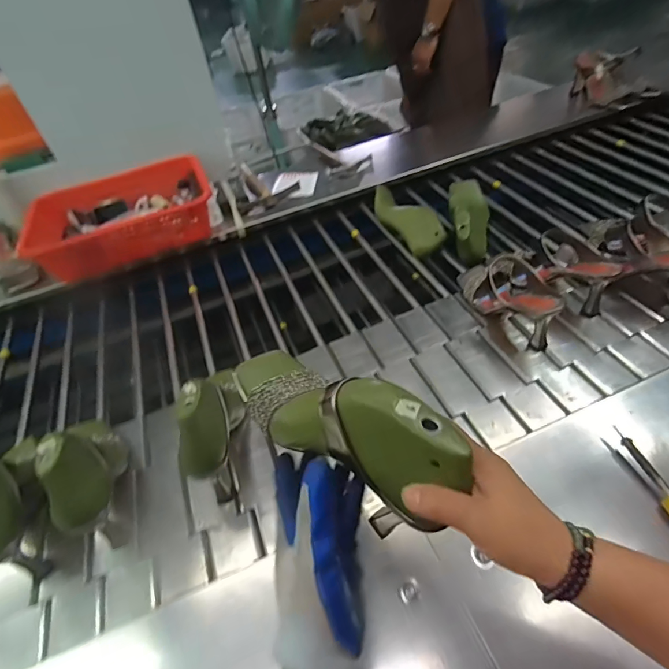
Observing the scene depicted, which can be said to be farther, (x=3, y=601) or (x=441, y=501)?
(x=3, y=601)

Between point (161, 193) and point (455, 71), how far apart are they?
1.121 metres

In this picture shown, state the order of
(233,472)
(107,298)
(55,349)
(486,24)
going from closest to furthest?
1. (233,472)
2. (55,349)
3. (107,298)
4. (486,24)

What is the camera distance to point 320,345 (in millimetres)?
734

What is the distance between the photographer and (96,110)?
1011 millimetres

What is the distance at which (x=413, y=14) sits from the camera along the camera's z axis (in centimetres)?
142.7

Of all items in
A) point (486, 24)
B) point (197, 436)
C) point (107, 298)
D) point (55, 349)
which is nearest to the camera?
point (197, 436)

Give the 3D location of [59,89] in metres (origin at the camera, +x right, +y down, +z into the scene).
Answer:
(-0.626, -0.558, 0.954)

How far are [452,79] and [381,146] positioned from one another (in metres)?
0.564

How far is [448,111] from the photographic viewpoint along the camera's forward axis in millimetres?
1588

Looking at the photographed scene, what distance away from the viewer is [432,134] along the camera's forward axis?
5.519 feet

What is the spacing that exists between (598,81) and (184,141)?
4.011ft

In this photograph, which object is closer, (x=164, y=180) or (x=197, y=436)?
(x=197, y=436)

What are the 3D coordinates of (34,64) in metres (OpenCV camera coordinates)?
(-0.651, -0.585, 0.908)

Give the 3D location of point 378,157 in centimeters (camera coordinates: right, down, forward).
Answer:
(22.0, -88.0, 208.0)

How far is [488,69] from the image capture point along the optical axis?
1480mm

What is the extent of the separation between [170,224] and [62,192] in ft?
1.035

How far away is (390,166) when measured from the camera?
2073 mm

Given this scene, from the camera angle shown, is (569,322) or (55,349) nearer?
(569,322)

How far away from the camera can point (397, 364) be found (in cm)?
69.1

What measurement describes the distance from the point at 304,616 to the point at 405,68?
6.038ft

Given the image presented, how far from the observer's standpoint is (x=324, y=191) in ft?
3.553

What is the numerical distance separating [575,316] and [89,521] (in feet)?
2.503
